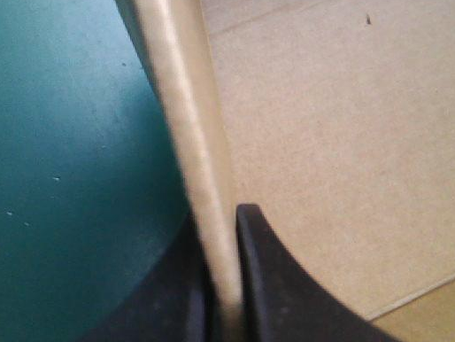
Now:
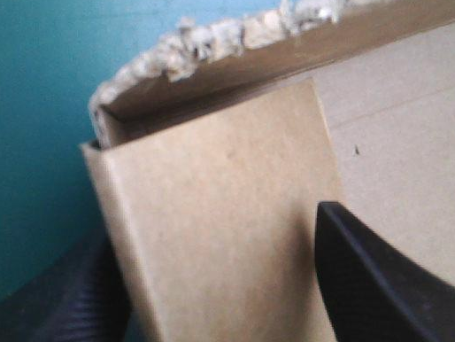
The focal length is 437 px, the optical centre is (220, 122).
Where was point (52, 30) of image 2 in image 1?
[5, 27]
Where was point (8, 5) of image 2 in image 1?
out of view
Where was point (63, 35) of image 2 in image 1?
[13, 29]
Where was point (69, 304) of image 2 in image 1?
on the gripper
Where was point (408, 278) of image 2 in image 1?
on the gripper
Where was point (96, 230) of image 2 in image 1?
on the gripper
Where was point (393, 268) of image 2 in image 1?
on the gripper
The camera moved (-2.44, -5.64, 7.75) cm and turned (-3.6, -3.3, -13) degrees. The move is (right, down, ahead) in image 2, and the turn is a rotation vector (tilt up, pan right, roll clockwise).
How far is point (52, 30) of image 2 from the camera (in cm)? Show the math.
Match in image 1: (5, 27)
Lens distortion: small
Without the rotation = (5, 27) rotated by (3.6, 3.3, 13) degrees = (61, -42)
Parallax in y = -42 − 30 = -72 px
Pixels from centre = -42 − 122 = -164 px
Depth = (focal length × move down − pixels from centre × move ahead) / parallax = (437 × (-5.64) − (-164) × 7.75) / (-72) = (-2464.68 − (-1271)) / (-72) = -1193.68 / (-72) = 16.6 cm
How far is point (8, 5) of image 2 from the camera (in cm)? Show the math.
Match in image 1: out of view, so can't triangulate
Estimated depth ≈ 16.5 cm
